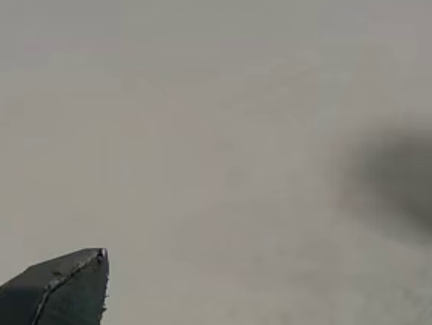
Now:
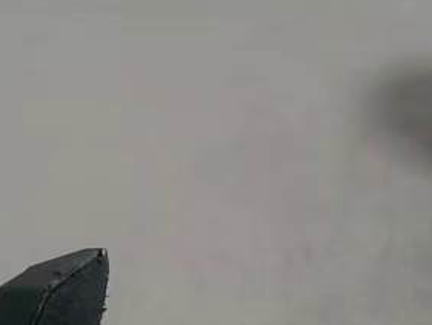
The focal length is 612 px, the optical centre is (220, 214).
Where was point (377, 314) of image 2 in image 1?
out of view
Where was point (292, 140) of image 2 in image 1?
[274, 204]
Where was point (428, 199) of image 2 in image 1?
[405, 266]
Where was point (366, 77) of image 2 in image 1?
[347, 144]
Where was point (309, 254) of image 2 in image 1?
[289, 320]
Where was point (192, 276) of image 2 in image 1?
out of view
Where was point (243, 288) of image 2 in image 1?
out of view
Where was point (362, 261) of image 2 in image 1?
out of view
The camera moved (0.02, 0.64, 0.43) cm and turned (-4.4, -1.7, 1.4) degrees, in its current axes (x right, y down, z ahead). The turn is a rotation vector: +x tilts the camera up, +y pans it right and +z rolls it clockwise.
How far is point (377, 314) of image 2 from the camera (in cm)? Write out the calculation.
In image 1: out of view, so can't triangulate
Depth ≈ 21.2 cm
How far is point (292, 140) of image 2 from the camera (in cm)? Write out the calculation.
In image 1: (274, 204)
Lens distortion: small
Without the rotation = (274, 204) rotated by (4.4, 1.7, -1.4) degrees = (292, 155)
Parallax in y = 155 - 140 = 15 px
Pixels from centre = 155 - 214 = -59 px
Depth = (focal length * move down - pixels from centre * move ahead) / parallax = (612 * 0.64 - (-59) * 0.43) / 15 = (391.68 - (-25.37)) / 15 = 417.05 / 15 = 27.8 cm
